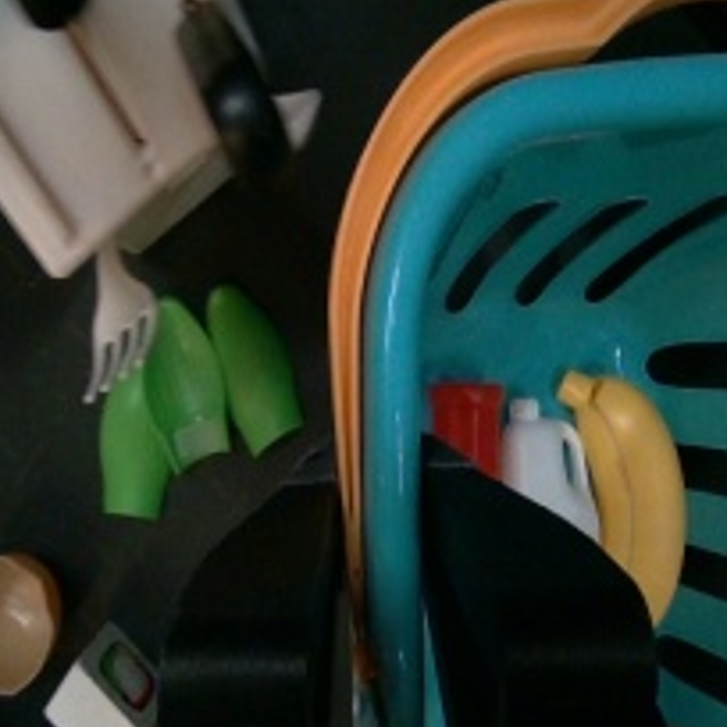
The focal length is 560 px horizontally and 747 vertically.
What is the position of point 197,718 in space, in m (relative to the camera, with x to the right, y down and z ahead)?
(-0.021, 0.034, 0.068)

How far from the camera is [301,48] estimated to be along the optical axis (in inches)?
9.94

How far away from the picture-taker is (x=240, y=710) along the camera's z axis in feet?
0.225

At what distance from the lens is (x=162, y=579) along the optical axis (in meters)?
0.248

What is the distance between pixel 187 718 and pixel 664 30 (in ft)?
0.909

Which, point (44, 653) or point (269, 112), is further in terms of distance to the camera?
point (44, 653)

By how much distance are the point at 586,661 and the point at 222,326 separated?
197mm

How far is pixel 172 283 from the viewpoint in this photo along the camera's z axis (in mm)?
250

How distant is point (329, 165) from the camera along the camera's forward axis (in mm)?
252

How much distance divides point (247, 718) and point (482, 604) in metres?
0.034

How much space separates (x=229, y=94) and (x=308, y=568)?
0.061m

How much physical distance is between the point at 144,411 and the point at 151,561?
5.2 centimetres

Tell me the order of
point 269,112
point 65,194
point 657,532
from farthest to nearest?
point 657,532 > point 65,194 > point 269,112

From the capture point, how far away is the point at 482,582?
0.263 ft

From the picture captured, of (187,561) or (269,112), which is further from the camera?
(187,561)

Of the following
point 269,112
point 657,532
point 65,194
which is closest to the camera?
point 269,112

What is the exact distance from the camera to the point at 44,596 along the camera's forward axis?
0.223 metres

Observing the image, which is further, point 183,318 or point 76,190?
point 183,318

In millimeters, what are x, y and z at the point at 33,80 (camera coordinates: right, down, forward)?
(-76, -49, 127)

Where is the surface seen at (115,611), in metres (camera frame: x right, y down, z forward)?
(-0.113, 0.085, 0.247)

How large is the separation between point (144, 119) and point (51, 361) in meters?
0.147

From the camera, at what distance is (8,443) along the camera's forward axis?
24.6 cm

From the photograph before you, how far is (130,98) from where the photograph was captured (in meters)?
0.136
